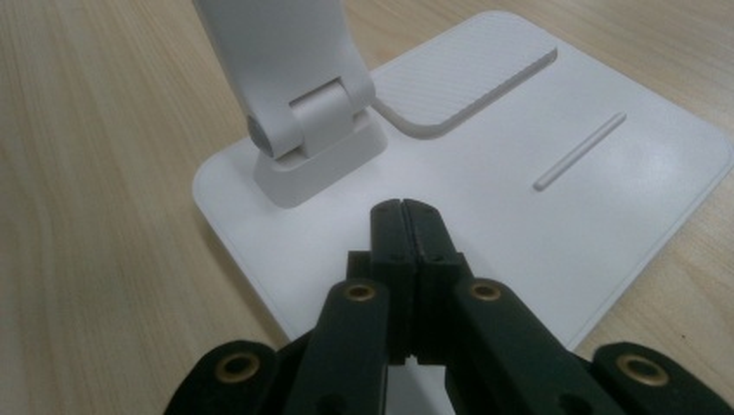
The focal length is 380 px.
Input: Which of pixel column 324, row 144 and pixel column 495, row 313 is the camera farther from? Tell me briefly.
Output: Pixel column 324, row 144.
